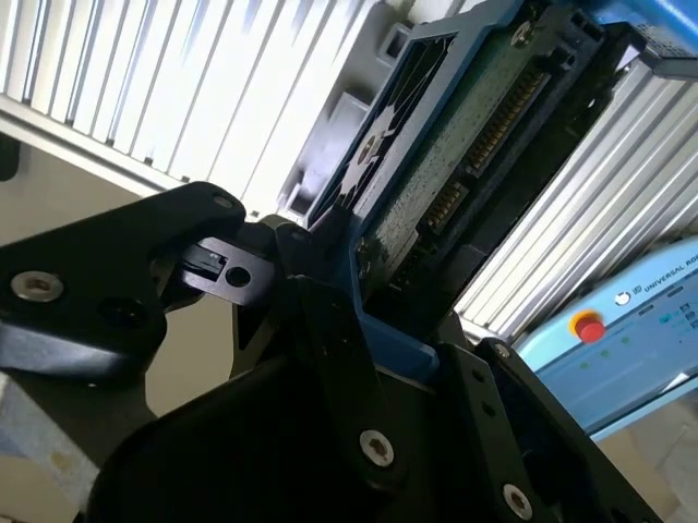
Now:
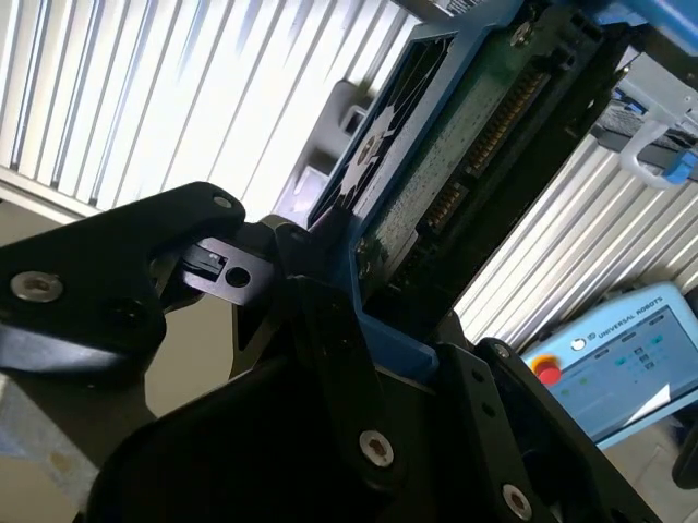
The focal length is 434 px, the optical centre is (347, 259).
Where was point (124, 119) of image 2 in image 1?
[146, 47]
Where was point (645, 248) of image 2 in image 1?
[693, 198]
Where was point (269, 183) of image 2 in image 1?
[299, 120]
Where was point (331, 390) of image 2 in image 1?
on the gripper
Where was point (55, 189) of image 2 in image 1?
[69, 126]
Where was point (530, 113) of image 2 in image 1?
moved
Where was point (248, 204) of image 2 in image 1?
[275, 144]
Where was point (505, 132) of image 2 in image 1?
moved
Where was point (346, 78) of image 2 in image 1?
[383, 1]
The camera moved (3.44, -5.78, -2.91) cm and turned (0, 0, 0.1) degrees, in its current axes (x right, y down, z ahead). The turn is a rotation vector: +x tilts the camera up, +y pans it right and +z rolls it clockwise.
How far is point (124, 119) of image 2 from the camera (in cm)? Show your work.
Same point in image 1: (146, 47)
Lens distortion: small
Without the rotation = (146, 47) rotated by (0, 0, -0.1) degrees = (146, 47)
Shift in y = 47 - 119 = -72 px
Pixels from centre = 47 - 259 = -212 px
Depth = (focal length · move down - pixels from centre · move ahead) / shift = (434 · (-5.78) - (-212) · (-2.91)) / (-72) = (-2508.52 - 616.92) / (-72) = -3125.44 / (-72) = 43.4 cm
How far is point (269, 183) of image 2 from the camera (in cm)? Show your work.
Same point in image 1: (299, 120)
Lens distortion: small
Without the rotation = (299, 120) rotated by (0, 0, -0.1) degrees = (299, 120)
Shift in y = 120 - 183 = -63 px
Pixels from centre = 120 - 259 = -139 px
Depth = (focal length · move down - pixels from centre · move ahead) / shift = (434 · (-5.78) - (-139) · (-2.91)) / (-63) = (-2508.52 - 404.49) / (-63) = -2913.01 / (-63) = 46.2 cm
